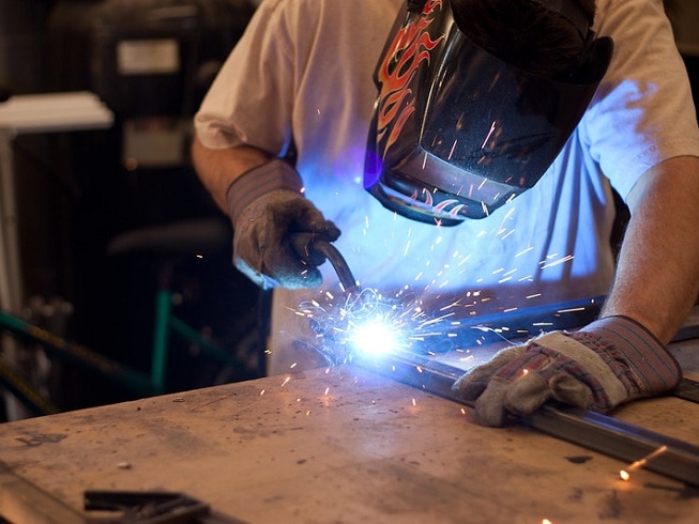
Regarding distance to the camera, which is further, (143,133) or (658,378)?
(143,133)

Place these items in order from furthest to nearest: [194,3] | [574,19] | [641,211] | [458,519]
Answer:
[194,3]
[641,211]
[574,19]
[458,519]

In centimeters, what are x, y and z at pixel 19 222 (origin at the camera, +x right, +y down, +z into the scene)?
(-130, -15, 406)

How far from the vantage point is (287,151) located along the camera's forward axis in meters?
1.98

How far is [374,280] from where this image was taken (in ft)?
6.21

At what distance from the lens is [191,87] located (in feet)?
13.2

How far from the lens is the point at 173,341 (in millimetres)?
4101

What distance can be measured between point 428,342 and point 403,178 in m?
0.31

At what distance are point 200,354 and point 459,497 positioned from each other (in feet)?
10.4

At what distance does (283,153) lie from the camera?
1975 mm

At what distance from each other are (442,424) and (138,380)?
2386 millimetres

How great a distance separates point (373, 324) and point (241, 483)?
53 cm

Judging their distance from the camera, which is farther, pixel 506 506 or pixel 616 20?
pixel 616 20

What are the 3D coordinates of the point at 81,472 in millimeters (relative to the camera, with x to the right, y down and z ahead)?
(-291, 229, 1120)

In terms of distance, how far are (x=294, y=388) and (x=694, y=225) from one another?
69 centimetres

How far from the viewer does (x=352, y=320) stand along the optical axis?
5.16 feet

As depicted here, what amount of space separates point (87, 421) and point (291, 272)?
398mm

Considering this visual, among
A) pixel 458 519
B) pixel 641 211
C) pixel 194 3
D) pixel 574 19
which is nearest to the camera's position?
pixel 458 519

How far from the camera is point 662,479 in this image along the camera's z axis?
1111 millimetres

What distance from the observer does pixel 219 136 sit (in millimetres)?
1935

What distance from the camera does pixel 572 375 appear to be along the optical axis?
4.24 ft

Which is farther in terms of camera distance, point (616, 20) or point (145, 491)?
point (616, 20)

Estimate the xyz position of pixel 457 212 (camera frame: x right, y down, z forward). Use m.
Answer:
(0.15, -0.07, 1.44)
